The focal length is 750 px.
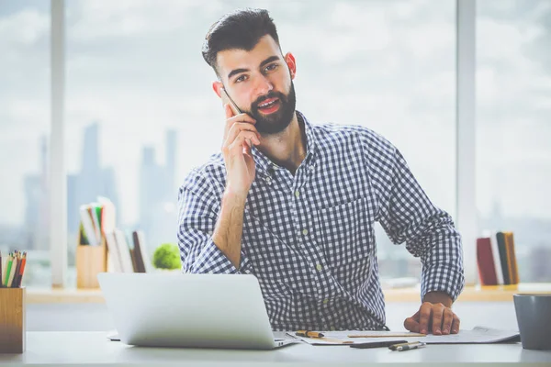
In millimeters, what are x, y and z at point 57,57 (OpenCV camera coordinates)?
(-1101, -637, 3783)

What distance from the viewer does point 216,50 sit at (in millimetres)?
2205

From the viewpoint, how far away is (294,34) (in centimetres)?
385

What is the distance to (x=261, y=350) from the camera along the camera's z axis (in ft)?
4.64

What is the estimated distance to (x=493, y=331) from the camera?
166cm

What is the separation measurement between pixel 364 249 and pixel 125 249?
1.65 m

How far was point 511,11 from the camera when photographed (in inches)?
154

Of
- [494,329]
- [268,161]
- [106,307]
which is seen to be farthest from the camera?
[106,307]

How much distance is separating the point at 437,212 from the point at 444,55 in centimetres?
185

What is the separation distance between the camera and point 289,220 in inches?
85.4

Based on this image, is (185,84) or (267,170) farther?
(185,84)

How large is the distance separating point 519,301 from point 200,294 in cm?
61

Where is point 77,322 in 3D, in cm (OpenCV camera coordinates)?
(-92, 65, 348)

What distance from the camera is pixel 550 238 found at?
12.7 feet

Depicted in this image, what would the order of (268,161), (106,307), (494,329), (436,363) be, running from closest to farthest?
1. (436,363)
2. (494,329)
3. (268,161)
4. (106,307)

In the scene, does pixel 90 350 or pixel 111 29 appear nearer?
pixel 90 350

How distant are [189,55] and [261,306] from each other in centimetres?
270

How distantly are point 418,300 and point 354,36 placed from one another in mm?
1381

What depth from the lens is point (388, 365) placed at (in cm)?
123

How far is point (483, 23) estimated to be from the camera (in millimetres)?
3898

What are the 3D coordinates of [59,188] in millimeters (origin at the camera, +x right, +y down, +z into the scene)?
(-1091, 25, 3781)

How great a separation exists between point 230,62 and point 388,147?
55 centimetres
